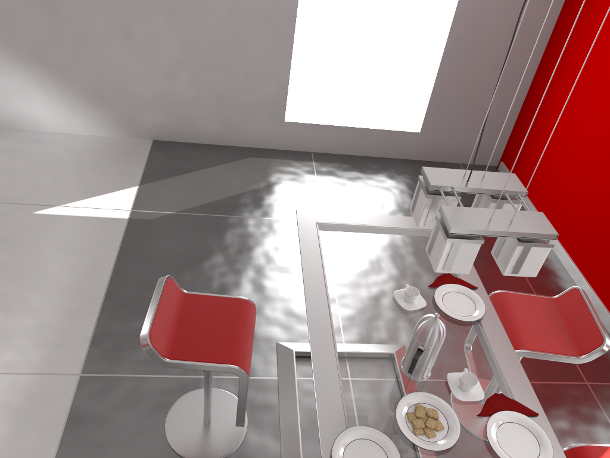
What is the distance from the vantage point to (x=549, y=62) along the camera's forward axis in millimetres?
4551

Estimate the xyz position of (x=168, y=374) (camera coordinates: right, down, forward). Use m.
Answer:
(-0.76, 0.81, 2.92)

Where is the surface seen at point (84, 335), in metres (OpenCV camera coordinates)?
(-1.27, 0.62, 3.06)

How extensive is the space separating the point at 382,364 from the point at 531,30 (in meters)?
3.79

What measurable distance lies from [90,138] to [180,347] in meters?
3.24

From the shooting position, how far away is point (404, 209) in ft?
14.8

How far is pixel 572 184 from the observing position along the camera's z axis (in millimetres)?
4148

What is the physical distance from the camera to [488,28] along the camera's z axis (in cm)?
448

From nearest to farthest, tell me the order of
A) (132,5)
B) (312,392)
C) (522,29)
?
(312,392), (132,5), (522,29)

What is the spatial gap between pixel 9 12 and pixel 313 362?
12.8 ft

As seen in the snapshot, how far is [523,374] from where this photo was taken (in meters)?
1.95

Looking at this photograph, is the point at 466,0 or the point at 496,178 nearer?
the point at 496,178

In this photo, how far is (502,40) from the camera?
455cm

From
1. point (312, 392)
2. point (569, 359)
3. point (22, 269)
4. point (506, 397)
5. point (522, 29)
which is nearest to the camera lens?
point (506, 397)

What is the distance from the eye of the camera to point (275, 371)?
3.03 meters

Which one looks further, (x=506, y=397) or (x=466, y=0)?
(x=466, y=0)

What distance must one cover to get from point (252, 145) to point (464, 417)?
12.1ft

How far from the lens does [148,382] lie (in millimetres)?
2867

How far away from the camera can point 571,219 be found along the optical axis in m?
4.14

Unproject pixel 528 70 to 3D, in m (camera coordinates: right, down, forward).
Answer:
(2.01, -1.42, 4.74)

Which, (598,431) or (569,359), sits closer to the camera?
(569,359)

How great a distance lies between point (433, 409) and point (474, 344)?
0.39 metres

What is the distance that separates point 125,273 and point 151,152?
1.58m
